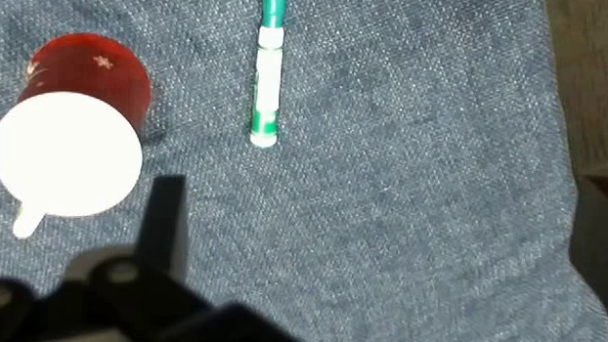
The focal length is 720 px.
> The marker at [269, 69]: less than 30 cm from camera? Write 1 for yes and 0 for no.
0
